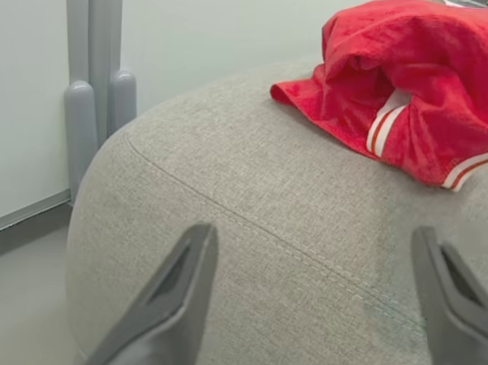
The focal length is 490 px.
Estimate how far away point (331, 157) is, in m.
0.351
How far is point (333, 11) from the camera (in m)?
1.063
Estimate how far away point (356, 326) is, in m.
0.282
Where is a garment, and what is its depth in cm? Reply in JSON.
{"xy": [403, 94], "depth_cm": 36.2}
